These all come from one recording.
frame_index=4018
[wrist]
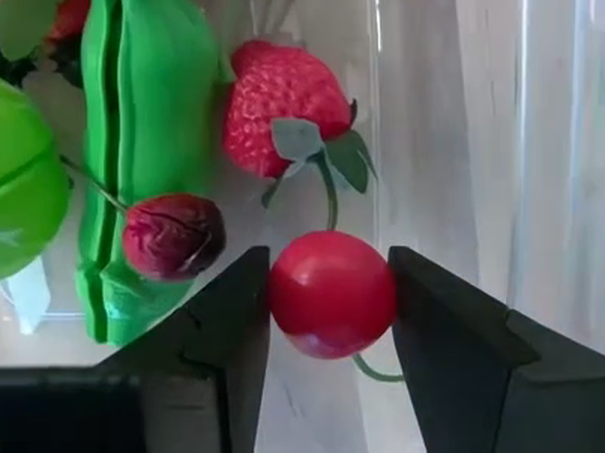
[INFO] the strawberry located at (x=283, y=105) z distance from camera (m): 0.109
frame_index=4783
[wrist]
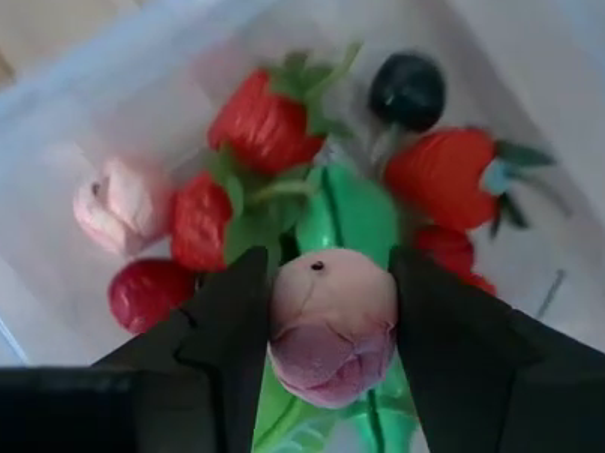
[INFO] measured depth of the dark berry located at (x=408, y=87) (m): 0.144
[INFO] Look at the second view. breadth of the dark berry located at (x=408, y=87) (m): 0.022
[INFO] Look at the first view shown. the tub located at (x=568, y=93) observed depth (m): 0.135
